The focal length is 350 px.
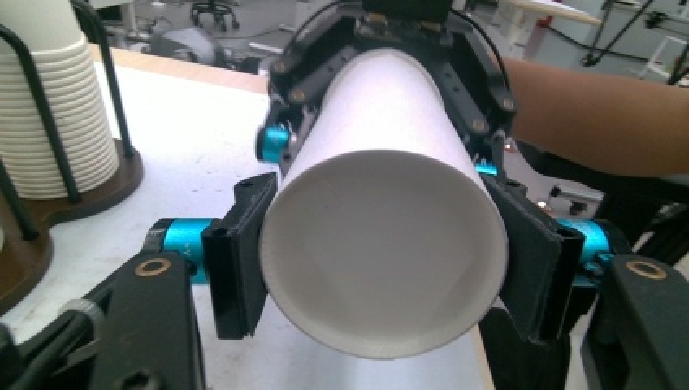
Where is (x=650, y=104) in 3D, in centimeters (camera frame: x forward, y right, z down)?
(31.1, 27.2, -8.0)

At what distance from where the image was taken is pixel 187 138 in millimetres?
361

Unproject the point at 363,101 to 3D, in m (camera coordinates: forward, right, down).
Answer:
(0.096, 0.005, -0.025)

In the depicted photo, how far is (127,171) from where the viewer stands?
0.942ft

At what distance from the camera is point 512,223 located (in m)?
0.086

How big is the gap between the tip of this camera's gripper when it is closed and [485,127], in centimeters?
7.2

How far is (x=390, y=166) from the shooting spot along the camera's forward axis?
0.071 meters

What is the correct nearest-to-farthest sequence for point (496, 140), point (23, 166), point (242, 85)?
point (496, 140), point (23, 166), point (242, 85)

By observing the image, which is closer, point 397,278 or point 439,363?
point 397,278

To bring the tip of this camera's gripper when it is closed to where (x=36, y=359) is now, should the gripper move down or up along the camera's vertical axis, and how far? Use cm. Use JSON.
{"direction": "down", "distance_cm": 1.9}

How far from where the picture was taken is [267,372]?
192 mm

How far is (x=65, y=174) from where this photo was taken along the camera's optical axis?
236 millimetres

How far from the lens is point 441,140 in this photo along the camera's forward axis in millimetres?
82

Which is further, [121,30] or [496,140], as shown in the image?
[121,30]

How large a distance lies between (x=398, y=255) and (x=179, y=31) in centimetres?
214.9

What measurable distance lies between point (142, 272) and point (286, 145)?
93 millimetres

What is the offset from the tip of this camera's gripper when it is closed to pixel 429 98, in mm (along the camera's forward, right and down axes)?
(2, 18, -39)

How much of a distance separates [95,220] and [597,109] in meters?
0.422

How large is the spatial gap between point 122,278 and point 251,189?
38mm

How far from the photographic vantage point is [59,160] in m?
0.229

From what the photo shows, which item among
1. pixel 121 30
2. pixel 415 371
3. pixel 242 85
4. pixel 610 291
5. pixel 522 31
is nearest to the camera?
pixel 610 291

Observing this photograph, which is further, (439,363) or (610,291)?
(439,363)

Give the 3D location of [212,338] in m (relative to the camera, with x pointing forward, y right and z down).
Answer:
(0.202, -0.076, 0.083)

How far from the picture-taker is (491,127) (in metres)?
0.154

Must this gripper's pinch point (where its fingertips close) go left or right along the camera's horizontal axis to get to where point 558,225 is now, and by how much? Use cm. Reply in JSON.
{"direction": "right", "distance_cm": 3.7}

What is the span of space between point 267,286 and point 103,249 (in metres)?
0.212

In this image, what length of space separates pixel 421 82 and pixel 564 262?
90 millimetres
